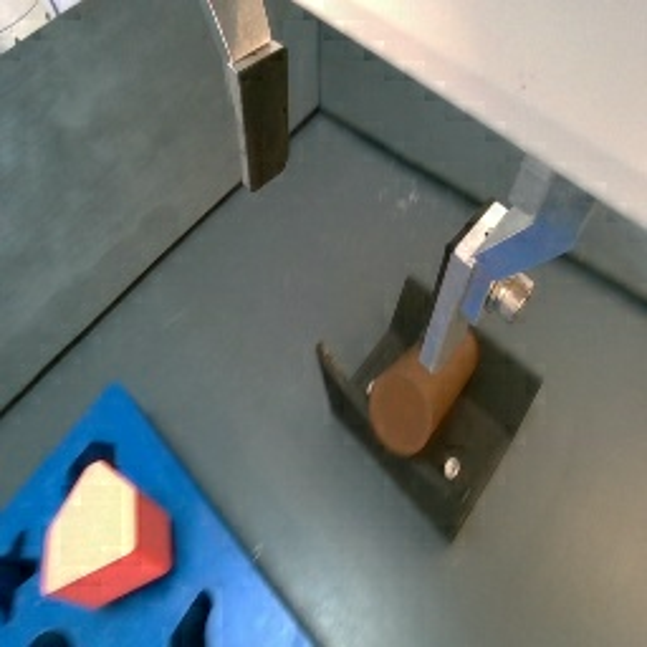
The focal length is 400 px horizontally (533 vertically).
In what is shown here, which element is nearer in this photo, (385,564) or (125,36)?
(385,564)

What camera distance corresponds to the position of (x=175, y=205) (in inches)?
18.00

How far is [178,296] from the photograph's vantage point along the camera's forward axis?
0.429 metres

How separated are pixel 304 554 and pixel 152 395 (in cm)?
18.8

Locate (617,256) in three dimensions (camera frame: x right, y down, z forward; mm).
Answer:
(255, -44, 331)

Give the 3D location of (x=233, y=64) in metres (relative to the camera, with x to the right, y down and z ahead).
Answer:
(-0.025, -0.060, 0.120)

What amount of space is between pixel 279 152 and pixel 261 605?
7.70 inches

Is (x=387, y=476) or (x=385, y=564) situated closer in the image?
(x=385, y=564)

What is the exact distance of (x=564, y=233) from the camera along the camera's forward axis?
86 millimetres

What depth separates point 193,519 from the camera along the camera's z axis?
0.264m

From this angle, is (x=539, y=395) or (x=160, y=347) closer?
(x=539, y=395)

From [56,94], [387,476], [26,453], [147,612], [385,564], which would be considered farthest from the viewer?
[56,94]

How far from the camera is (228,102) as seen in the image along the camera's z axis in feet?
1.562

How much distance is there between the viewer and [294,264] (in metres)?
0.420

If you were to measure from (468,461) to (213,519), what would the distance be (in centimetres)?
18.4

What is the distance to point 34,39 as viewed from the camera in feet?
1.310

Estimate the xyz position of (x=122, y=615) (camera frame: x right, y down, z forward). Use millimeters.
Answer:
(-121, 136, 245)

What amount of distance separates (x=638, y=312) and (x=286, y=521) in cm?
31.6

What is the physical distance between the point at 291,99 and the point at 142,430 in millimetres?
362

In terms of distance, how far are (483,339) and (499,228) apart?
0.723 ft

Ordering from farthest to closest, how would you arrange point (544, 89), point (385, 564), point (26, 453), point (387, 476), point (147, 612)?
1. point (26, 453)
2. point (387, 476)
3. point (385, 564)
4. point (147, 612)
5. point (544, 89)

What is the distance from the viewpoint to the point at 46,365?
0.412m

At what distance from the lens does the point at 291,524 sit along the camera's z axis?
0.987 feet
